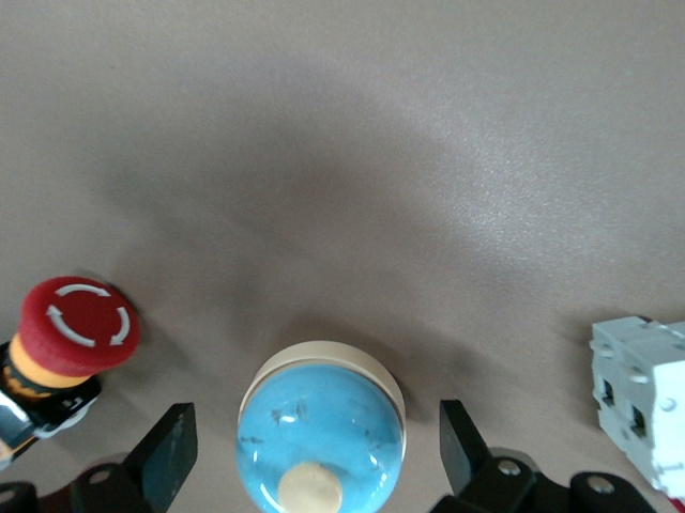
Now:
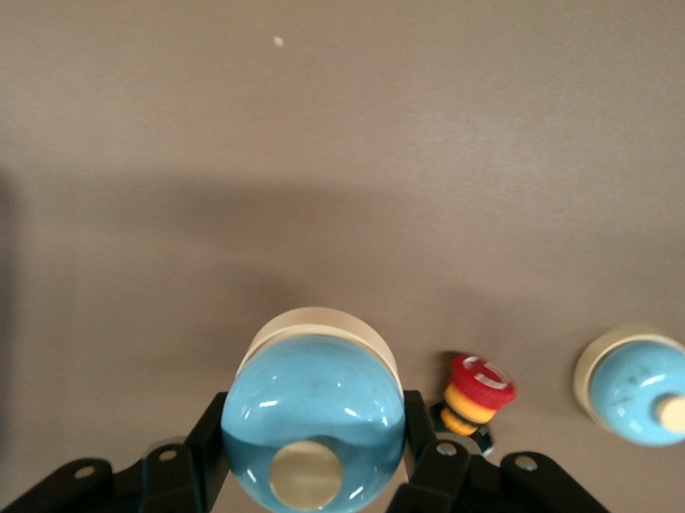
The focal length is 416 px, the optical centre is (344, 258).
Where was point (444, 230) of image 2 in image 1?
[130, 72]
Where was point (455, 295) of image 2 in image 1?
[118, 186]
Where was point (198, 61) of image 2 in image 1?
out of view
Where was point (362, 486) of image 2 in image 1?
moved
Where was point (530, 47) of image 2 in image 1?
out of view
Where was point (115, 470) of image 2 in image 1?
on the gripper
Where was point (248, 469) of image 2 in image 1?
moved
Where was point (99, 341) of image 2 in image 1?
out of view
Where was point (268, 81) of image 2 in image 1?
out of view
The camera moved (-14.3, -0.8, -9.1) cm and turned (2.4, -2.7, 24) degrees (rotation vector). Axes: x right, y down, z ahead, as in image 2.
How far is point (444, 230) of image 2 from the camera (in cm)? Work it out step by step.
Same point in image 1: (130, 72)
Lens distortion: small
With the camera's turn undone = (130, 72) rotated by (-2.4, 2.7, -24) degrees = (105, 191)
Disparity in x = 105 - 444 = -339 px
Pixels from centre = 105 - 344 = -239 px
Depth = (focal length * move right - pixels from centre * move ahead) / disparity = (416 * (-14.3) - (-239) * (-9.1)) / (-339) = (-5948.8 - 2174.9) / (-339) = -8123.7 / (-339) = 24.0 cm
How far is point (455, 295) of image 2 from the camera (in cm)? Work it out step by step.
Same point in image 1: (118, 186)
Lens distortion: small
With the camera's turn undone = (118, 186) rotated by (-2.4, 2.7, -24) degrees = (137, 296)
Disparity in x = 137 - 455 = -318 px
Pixels from centre = 137 - 344 = -207 px
Depth = (focal length * move right - pixels from centre * move ahead) / disparity = (416 * (-14.3) - (-207) * (-9.1)) / (-318) = (-5948.8 - 1883.7) / (-318) = -7832.5 / (-318) = 24.6 cm
